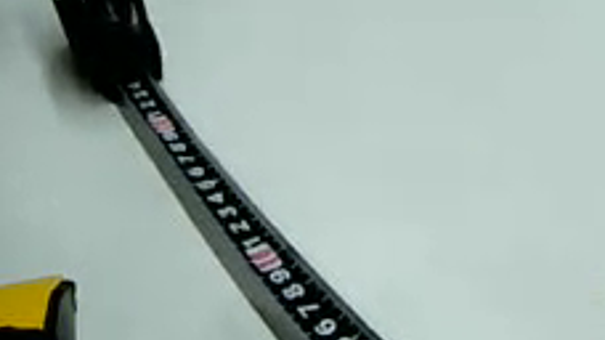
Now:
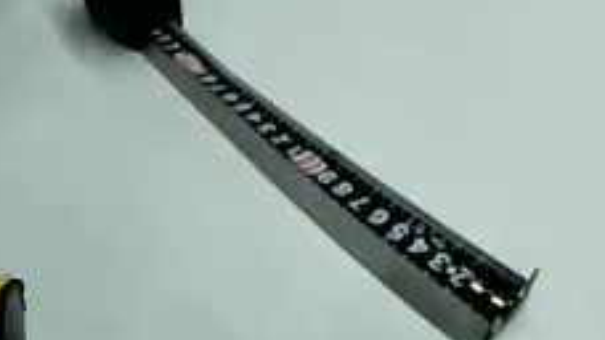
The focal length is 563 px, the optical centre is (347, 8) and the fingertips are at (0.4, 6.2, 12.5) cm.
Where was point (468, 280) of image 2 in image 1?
out of view
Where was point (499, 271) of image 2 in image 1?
out of view
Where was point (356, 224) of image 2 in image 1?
[301, 333]
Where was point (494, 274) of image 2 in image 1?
out of view
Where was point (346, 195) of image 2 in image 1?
[296, 298]
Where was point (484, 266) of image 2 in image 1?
out of view
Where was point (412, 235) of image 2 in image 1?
out of view
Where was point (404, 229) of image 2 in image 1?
out of view
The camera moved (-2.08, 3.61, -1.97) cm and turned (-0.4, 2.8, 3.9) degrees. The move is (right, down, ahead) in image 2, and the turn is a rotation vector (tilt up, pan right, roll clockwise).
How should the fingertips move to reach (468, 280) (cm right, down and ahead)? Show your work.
In image 1: out of view, so can't triangulate
Estimated depth ≈ 17.4 cm
Right of the camera ≈ 4.2 cm
Down from the camera ≈ 9.3 cm
Offset = (right, down, depth) − fingertips = (4.2, 9.3, 17.4) − (0.4, 6.2, 12.5) = (3.8, 3.1, 4.9) cm
Between the fingers? no
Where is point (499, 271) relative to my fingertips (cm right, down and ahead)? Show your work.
In image 1: out of view, so can't triangulate
Estimated depth ≈ 17.3 cm
Right of the camera ≈ 5.2 cm
Down from the camera ≈ 9.0 cm
Offset = (right, down, depth) − fingertips = (5.2, 9.0, 17.3) − (0.4, 6.2, 12.5) = (4.8, 2.8, 4.8) cm
Between the fingers? no
